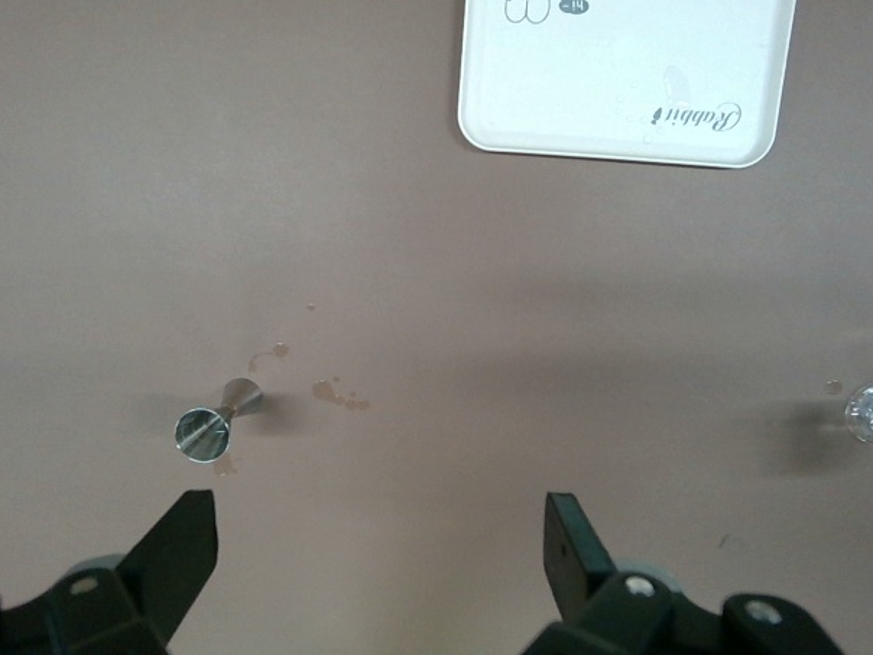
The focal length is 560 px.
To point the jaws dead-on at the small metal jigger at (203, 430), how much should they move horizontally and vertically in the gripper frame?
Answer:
Left 0.172 m, then down 0.064 m.
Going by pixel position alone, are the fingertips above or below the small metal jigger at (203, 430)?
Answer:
Below.
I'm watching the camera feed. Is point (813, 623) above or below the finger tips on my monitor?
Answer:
Below.
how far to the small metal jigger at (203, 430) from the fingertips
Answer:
0.359 m.
